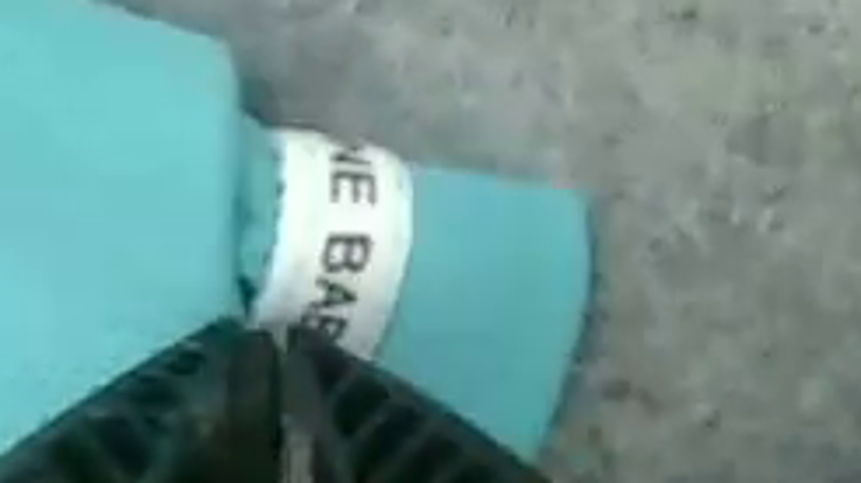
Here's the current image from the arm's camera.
object width the small white label at x=351, y=197:
0.4 in.
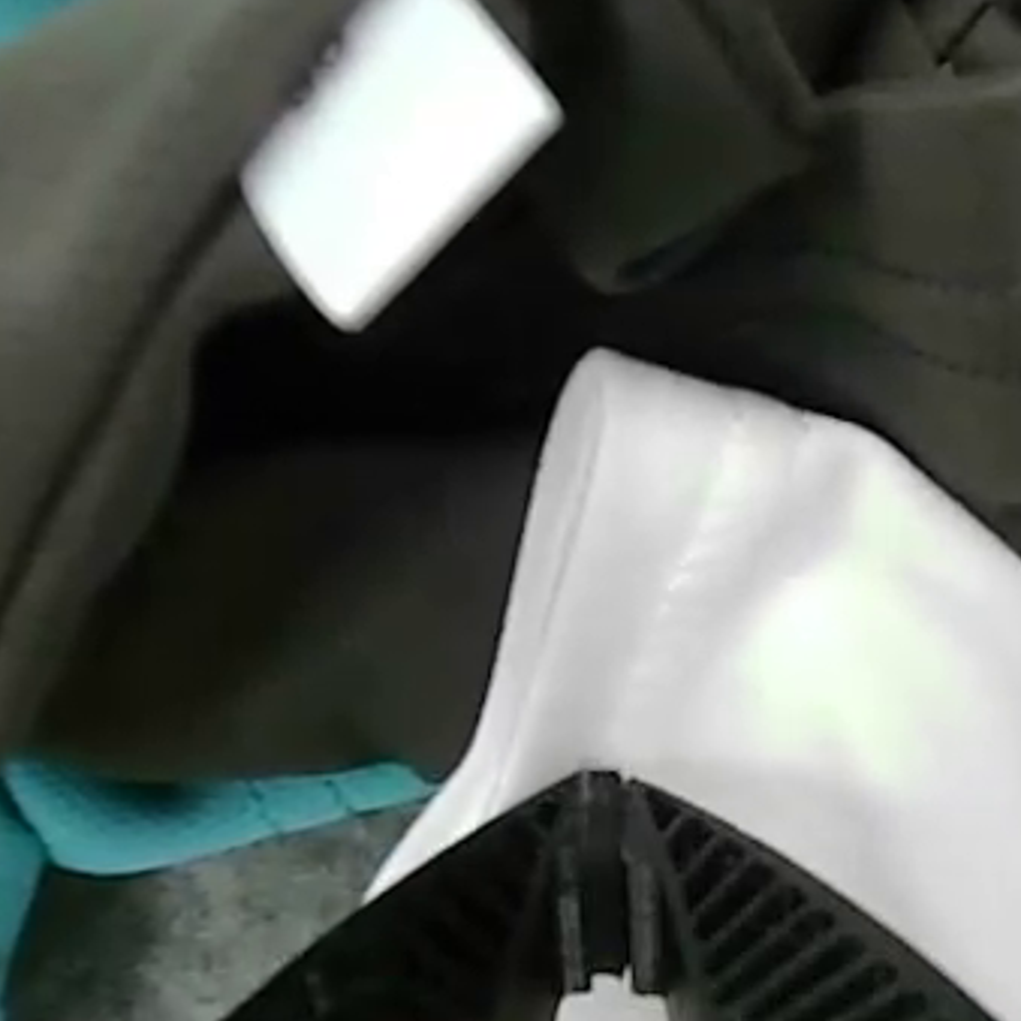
object width the small white tag at x=420, y=118:
0.6 in.
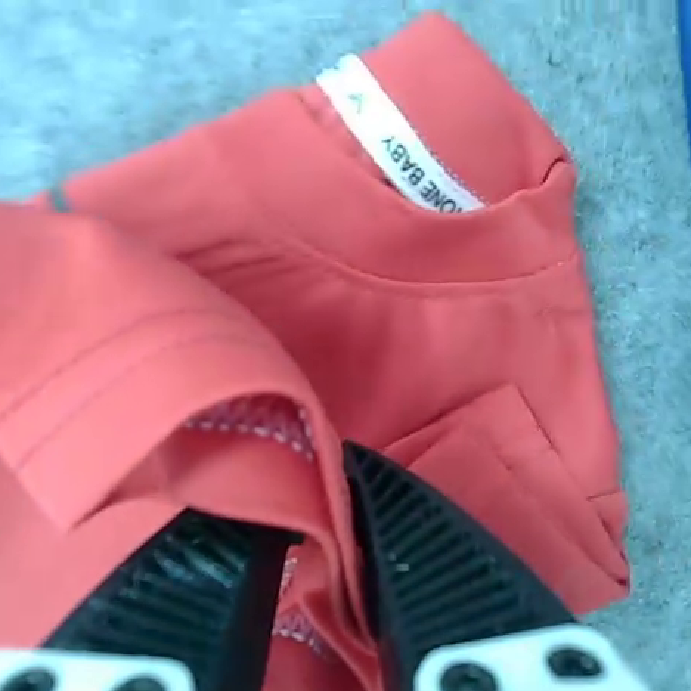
object width the small sewn label:
0.4 in.
